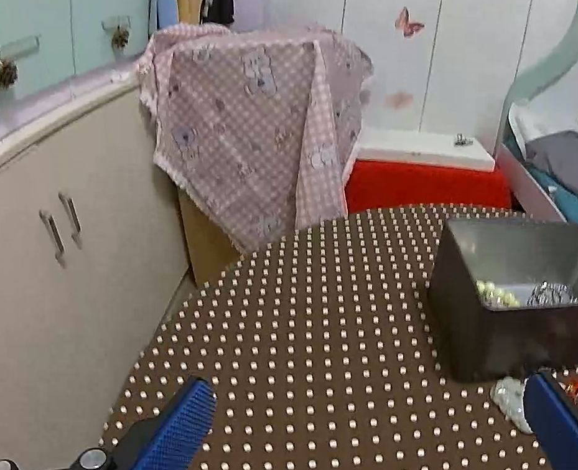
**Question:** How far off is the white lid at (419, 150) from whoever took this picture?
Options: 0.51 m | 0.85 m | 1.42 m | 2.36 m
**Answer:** 1.42 m

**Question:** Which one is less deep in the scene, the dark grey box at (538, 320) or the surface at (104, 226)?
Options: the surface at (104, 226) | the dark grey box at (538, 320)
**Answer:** the dark grey box at (538, 320)

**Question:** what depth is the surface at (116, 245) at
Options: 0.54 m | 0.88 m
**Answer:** 0.88 m

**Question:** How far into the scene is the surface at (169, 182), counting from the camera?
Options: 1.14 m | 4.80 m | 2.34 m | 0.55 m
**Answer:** 1.14 m

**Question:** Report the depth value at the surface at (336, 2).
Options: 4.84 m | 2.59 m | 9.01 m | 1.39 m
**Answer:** 1.39 m

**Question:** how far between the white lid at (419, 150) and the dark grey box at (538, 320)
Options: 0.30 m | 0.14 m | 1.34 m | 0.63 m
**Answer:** 1.34 m

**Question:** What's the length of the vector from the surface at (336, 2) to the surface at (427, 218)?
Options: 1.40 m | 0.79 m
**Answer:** 1.40 m

